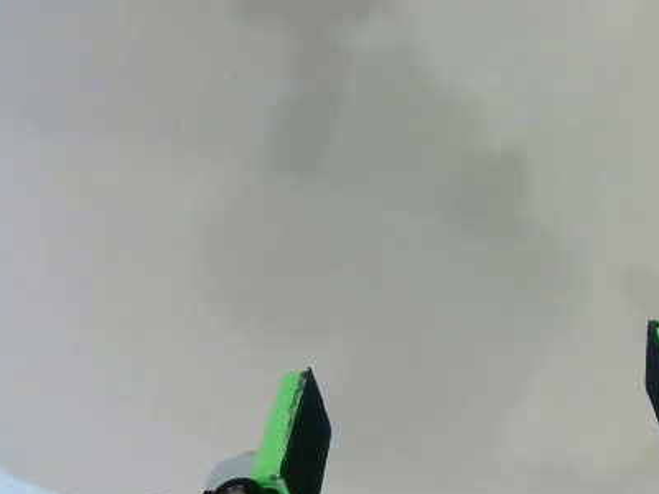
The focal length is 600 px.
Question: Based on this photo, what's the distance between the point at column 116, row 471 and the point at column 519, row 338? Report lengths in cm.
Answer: 30.9

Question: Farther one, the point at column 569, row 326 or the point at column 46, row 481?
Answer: point at column 46, row 481

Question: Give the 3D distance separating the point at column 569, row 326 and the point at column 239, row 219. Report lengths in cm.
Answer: 21.1

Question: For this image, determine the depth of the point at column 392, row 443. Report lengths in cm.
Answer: 38.9

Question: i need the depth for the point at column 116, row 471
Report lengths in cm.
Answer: 41.5

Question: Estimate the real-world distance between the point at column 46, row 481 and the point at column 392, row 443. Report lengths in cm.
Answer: 28.2

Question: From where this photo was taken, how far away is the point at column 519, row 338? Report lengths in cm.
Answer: 35.6

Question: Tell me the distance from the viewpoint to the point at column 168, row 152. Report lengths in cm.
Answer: 32.7

